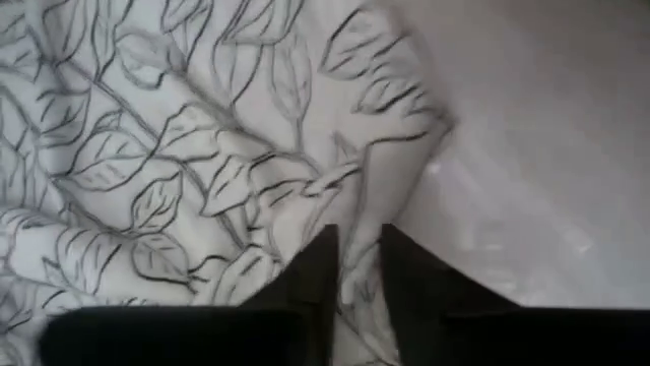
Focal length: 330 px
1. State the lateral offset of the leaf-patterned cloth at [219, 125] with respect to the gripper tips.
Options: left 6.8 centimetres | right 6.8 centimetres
left 6.8 centimetres
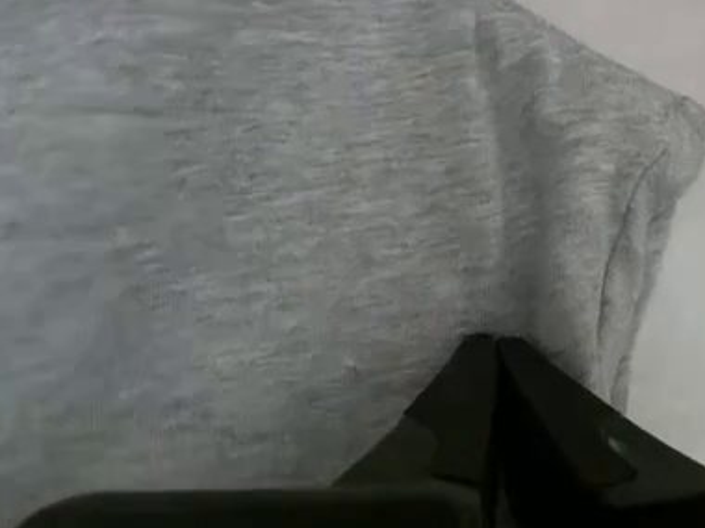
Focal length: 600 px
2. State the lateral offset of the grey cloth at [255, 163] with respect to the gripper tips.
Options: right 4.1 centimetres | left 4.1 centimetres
left 4.1 centimetres
